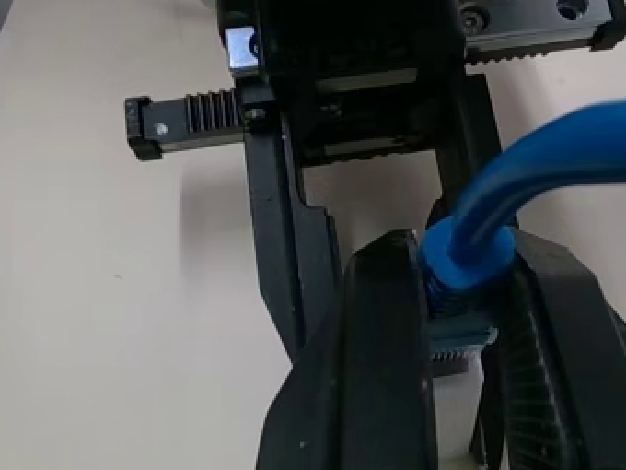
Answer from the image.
Looking at this photo, what's the depth of pixel (199, 212) in meters? Answer in a sentence. Answer: The camera is separated from pixel (199, 212) by 0.185 meters.
Give the depth of pixel (343, 39) relative to the camera. [meters] Answer in a sentence. Answer: From the lens, pixel (343, 39) is about 0.125 meters away.
Please report the distance between the lens and pixel (586, 391). [meters] Answer in a sentence. Answer: Looking through the camera, pixel (586, 391) is about 0.064 meters away.
Pixel (405, 11) — depth in meters? Answer in a sentence. Answer: Along the camera's viewing axis, pixel (405, 11) is 0.124 meters out.
Do you think pixel (422, 63) or pixel (498, 242) is closer to the camera? Answer in a sentence. Answer: In the comparison between pixel (422, 63) and pixel (498, 242), the closer to the camera is pixel (498, 242).
From the viewpoint of this shot, is pixel (367, 144) under 0.1 meters away? Reply YES or NO. Answer: NO.
